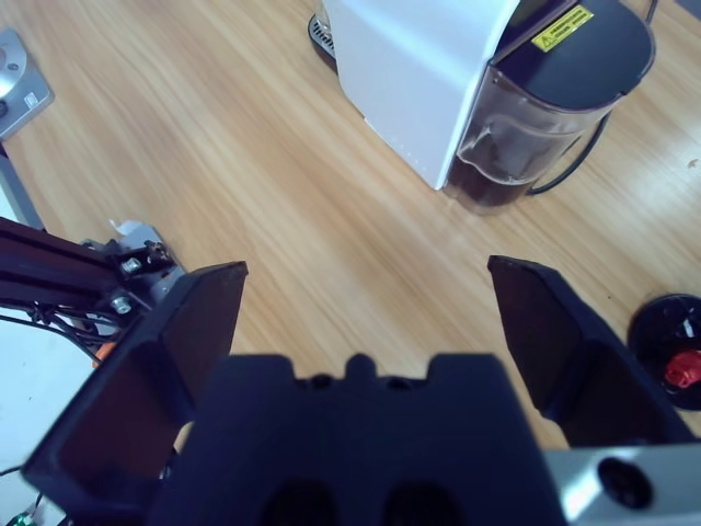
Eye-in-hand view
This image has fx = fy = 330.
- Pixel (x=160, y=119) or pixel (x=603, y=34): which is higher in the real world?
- Pixel (x=603, y=34).
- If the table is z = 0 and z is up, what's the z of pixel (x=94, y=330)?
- 1.5 inches.
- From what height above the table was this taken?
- 13.4 inches.
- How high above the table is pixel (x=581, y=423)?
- 9.8 inches.
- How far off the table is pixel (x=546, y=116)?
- 6.3 inches.
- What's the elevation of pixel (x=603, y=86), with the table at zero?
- 6.6 inches.
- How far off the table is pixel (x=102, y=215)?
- 0.0 inches.
